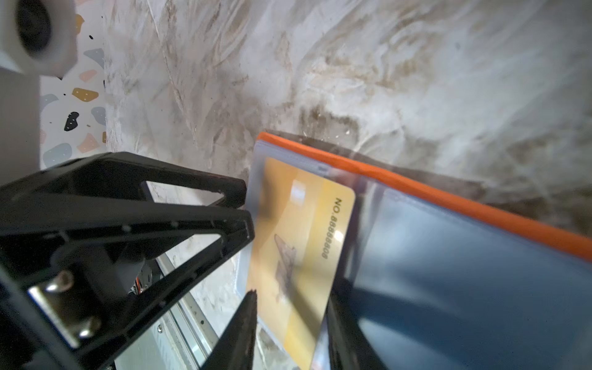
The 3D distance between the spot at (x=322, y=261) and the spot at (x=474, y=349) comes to 52 mm.
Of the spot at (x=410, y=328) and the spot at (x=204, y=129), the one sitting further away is the spot at (x=204, y=129).
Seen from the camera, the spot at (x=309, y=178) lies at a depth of 92 mm.
